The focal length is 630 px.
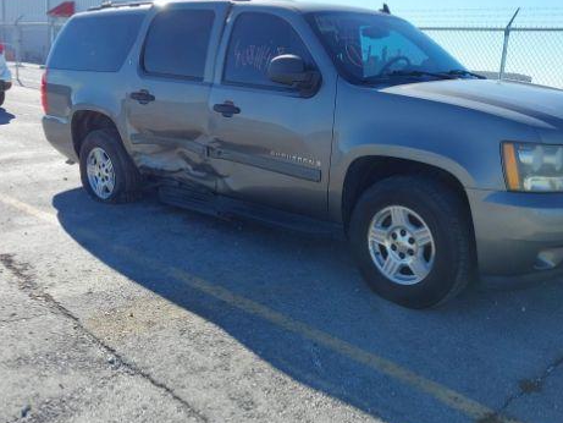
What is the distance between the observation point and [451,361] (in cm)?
346

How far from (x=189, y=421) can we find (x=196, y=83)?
3060mm

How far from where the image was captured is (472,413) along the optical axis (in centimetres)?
298

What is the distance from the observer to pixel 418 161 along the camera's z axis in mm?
3919

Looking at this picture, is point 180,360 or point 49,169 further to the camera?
point 49,169

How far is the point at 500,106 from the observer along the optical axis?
12.2 ft

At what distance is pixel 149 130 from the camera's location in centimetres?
569

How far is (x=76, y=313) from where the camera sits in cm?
400

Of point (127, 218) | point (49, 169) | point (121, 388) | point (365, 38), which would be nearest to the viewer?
point (121, 388)

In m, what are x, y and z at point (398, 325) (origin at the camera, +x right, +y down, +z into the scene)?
(0.73, 0.71, 3.87)

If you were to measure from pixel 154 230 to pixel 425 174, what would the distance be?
2696 millimetres

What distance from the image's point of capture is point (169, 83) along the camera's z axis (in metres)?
5.41

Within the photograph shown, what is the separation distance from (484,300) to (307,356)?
1460mm

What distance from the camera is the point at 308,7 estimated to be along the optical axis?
15.6ft

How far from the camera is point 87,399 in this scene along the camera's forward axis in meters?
3.09

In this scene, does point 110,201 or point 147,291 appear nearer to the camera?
point 147,291

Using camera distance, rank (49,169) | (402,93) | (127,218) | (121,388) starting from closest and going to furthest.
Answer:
(121,388)
(402,93)
(127,218)
(49,169)

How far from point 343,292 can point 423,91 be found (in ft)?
4.83

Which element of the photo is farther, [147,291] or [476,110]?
[147,291]

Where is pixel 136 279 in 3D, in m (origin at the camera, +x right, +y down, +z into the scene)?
(-1.04, 0.49, 4.56)

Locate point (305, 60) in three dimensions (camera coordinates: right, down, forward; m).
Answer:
(0.18, -1.08, 4.46)

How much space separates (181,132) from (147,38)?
3.52 feet

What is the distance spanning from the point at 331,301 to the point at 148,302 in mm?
1212
